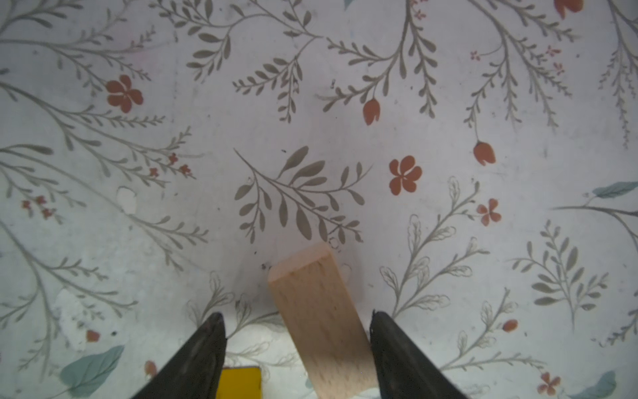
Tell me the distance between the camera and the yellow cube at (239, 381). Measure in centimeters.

About 10.4 cm.

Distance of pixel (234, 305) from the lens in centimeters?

About 10.5 cm.

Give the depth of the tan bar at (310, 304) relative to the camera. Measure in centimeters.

About 9.2 cm.

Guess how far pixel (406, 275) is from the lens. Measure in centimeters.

About 10.8 cm.

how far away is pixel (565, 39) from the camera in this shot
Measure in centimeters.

About 10.3 cm.

